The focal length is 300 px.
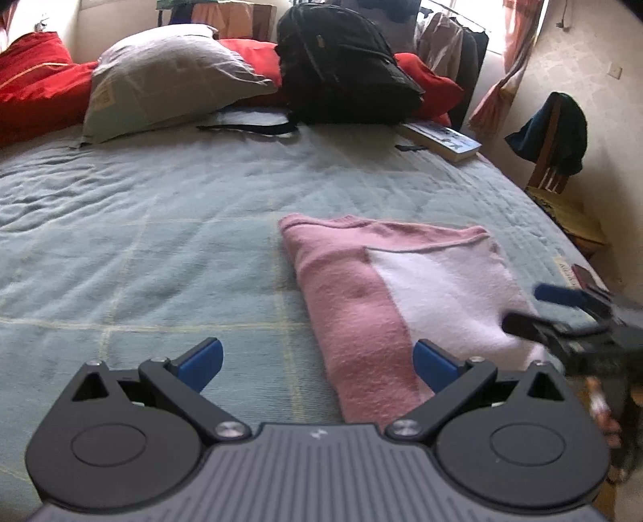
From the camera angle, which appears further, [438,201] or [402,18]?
[402,18]

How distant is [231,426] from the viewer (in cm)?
6.1

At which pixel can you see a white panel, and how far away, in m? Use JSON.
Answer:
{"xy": [442, 293], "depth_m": 0.257}

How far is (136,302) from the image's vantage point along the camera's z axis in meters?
0.234

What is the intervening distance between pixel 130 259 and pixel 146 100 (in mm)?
438

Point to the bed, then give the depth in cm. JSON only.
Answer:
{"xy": [161, 225], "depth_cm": 31.3}

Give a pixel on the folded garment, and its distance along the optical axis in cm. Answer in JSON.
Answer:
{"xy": [362, 305], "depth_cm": 23.1}

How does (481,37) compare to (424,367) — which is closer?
(424,367)

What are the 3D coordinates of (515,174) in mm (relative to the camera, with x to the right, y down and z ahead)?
(1264, -617, 1556)

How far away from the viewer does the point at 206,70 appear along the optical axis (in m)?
0.519

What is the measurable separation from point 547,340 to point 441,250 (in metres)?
0.176

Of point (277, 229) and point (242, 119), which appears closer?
point (277, 229)

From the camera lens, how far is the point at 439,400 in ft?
0.227

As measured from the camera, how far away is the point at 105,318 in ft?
0.701

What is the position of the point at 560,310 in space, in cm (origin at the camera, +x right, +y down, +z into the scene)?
(37.9, 6.3, 35.3)

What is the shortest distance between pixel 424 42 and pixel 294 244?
2.091 meters

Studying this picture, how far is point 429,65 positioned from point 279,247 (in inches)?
77.58

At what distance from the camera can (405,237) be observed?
32.4 centimetres

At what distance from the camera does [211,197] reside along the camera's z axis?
0.366 meters

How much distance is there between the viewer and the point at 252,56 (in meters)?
0.742
